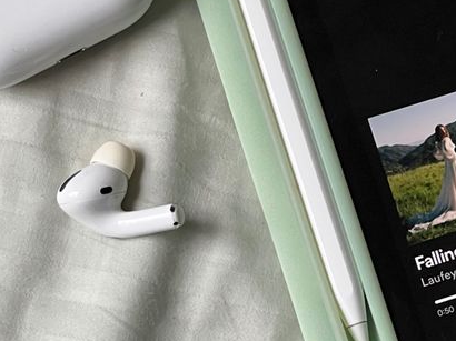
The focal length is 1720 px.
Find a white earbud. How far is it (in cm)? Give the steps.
Position in the image: (109, 196)
Edge pixels: (71, 174), (172, 229)
Span in pixels = sqrt((172 - 71)**2 + (229 - 174)**2) = 115 px
Actual span ~ 3.0 cm
Distance = focal length * actual span / span in pixels = 1720 * 3.0 / 115 = 44.9 cm
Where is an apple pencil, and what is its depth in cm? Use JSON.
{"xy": [265, 44], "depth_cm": 42.9}
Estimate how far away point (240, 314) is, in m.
0.448
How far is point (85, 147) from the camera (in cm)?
45.4
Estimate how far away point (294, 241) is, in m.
0.442
